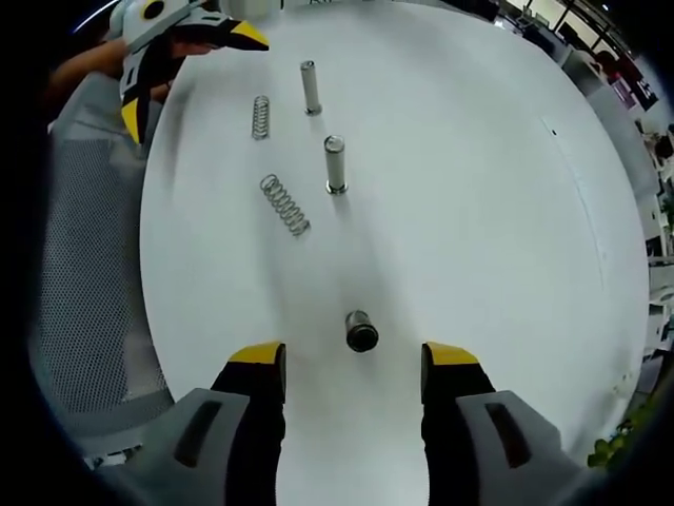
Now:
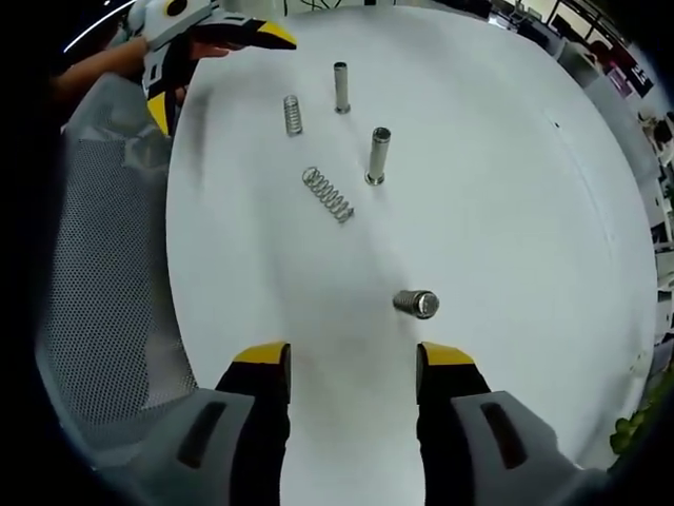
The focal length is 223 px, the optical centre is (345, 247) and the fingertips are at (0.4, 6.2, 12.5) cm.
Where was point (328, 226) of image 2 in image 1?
[285, 237]
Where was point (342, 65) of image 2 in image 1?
[310, 65]
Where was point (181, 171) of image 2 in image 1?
[157, 172]
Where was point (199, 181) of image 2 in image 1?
[171, 183]
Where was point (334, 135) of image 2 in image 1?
[302, 139]
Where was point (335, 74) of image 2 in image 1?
[302, 74]
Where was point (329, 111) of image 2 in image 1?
[299, 112]
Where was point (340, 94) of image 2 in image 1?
[309, 95]
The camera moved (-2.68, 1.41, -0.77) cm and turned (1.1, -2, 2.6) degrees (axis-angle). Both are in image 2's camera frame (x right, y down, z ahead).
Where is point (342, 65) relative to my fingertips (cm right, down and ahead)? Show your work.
In image 1: (310, 65)
Lens distortion: too large to triangulate
Estimated depth ≈ 14.4 cm
Right of the camera ≈ -0.2 cm
Down from the camera ≈ -15.6 cm
From the fingertips = (right, down, depth) - fingertips = (-0.2, -15.6, 14.4) - (0.4, 6.2, 12.5) = (-0.6, -21.8, 1.9) cm
Between the fingers? no
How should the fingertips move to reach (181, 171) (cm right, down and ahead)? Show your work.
In image 1: (157, 172)
Lens distortion: too large to triangulate
Estimated depth ≈ 19.3 cm
Right of the camera ≈ -18.7 cm
Down from the camera ≈ -8.7 cm
From the fingertips = (right, down, depth) - fingertips = (-18.7, -8.7, 19.3) - (0.4, 6.2, 12.5) = (-19.1, -14.9, 6.8) cm
Between the fingers? no
